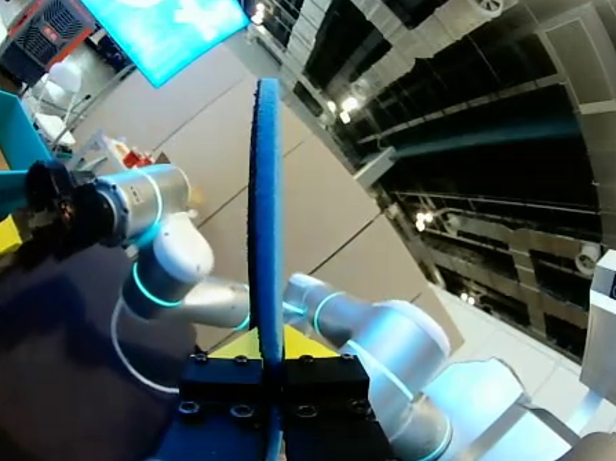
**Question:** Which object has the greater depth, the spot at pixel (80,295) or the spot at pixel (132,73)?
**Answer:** The spot at pixel (132,73)

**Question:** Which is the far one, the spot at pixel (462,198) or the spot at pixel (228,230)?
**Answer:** The spot at pixel (462,198)

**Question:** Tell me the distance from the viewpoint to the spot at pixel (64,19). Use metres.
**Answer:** 1.44 meters

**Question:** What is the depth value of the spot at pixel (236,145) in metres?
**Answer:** 2.13 meters

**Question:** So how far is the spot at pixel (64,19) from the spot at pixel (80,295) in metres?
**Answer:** 2.89 meters

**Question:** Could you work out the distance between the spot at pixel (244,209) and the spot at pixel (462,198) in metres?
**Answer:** 6.22 meters

